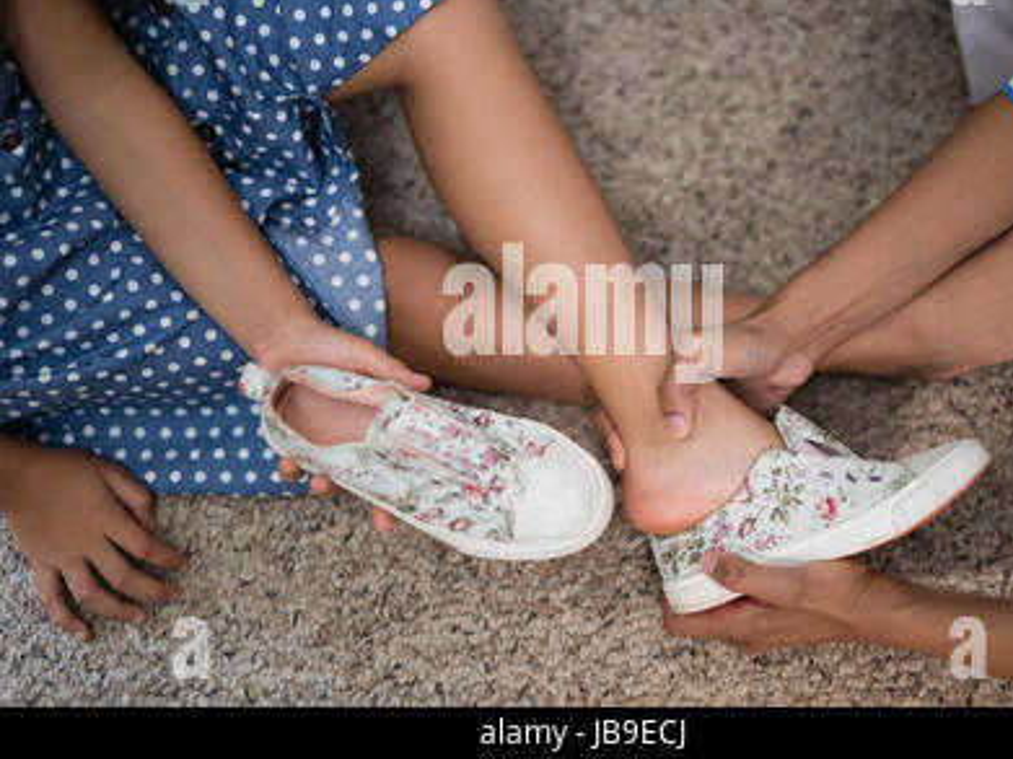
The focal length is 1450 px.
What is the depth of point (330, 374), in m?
0.799
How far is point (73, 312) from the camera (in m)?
0.825
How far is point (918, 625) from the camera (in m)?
0.826
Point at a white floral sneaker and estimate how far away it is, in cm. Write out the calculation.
Position in the image: (439, 462)
Edges: (239, 387), (607, 521)
Span in the image = √((607 - 239)² + (521 - 387)²) = 392 px
Actual span ≈ 22.0 cm
Depth = focal length × actual span / span in the image = 1450 × 22.0 / 392 = 81.4 cm
